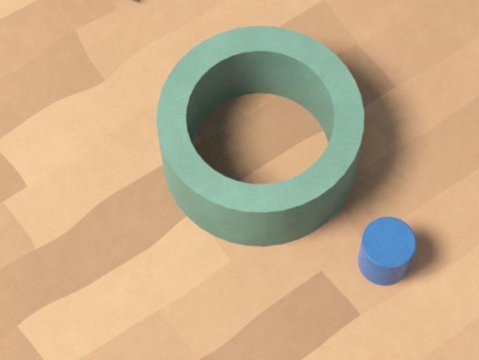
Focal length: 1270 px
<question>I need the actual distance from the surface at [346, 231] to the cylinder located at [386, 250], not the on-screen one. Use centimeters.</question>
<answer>roughly 4.1 cm</answer>
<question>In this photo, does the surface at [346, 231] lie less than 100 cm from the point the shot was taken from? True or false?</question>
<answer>true</answer>
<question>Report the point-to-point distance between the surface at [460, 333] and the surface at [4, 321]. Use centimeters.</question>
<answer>roughly 23.5 cm</answer>
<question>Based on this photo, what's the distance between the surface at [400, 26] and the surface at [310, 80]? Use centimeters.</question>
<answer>roughly 8.4 cm</answer>
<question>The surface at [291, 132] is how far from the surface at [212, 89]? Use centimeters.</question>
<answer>roughly 5.1 cm</answer>
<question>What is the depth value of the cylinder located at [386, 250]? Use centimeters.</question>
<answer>roughly 63.9 cm</answer>
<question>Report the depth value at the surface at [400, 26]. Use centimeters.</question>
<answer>roughly 72.5 cm</answer>
